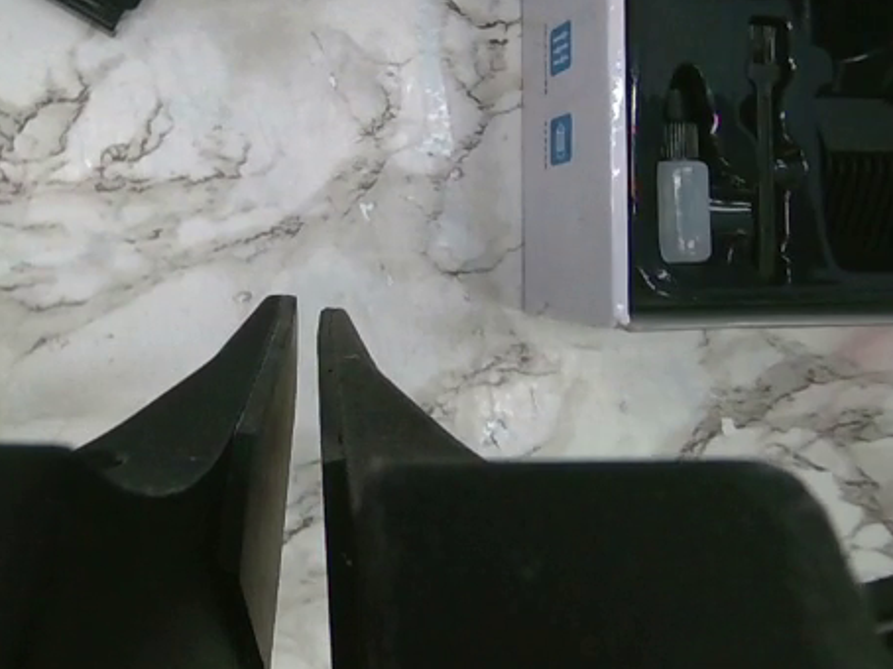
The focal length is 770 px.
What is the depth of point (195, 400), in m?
0.094
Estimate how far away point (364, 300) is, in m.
0.268
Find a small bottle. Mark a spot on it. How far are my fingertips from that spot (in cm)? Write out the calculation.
Where the fingertips would meet: pixel (300, 327), depth: about 14.9 cm
Small bottle: pixel (685, 211), depth: about 23.4 cm
Forward = object depth - fingertip depth = 23.4 - 14.9 = 8.5 cm
Right of the fingertips: about 11.4 cm
Down from the fingertips: about -2.4 cm
Straight-line distance = sqrt(forward^2 + right^2 + down^2) = sqrt(8.5^2 + 11.4^2 + (-2.4)^2) = 14.4 cm
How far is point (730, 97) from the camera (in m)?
0.239
